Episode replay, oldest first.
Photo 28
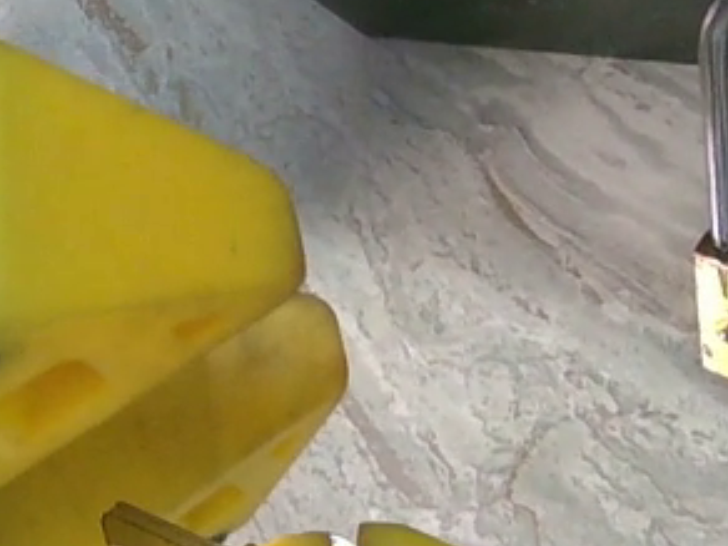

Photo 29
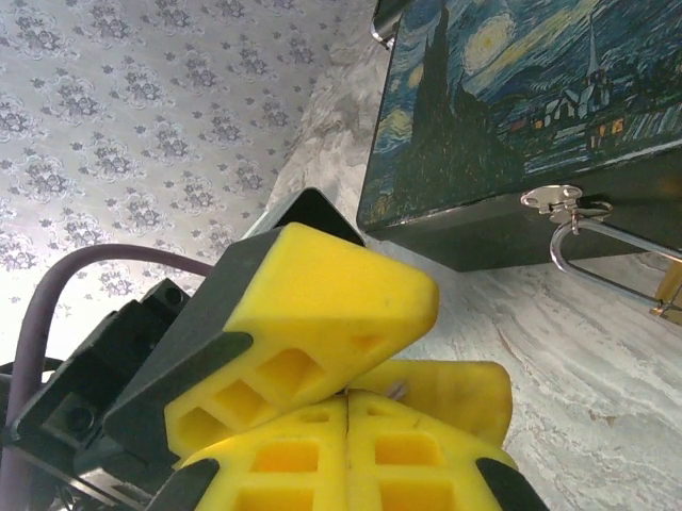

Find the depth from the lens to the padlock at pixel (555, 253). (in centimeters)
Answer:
16.9
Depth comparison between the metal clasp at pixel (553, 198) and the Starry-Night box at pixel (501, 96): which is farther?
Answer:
Starry-Night box
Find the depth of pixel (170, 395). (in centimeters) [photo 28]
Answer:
13.5
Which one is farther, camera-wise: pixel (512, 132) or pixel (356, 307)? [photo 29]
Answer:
pixel (512, 132)
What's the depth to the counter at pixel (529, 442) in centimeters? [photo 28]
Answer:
19.8
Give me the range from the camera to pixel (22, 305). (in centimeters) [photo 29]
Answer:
58.3
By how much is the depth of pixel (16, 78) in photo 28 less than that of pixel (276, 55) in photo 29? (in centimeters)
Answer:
59.0
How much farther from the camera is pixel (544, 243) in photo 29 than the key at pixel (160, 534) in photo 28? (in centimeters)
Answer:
8.1
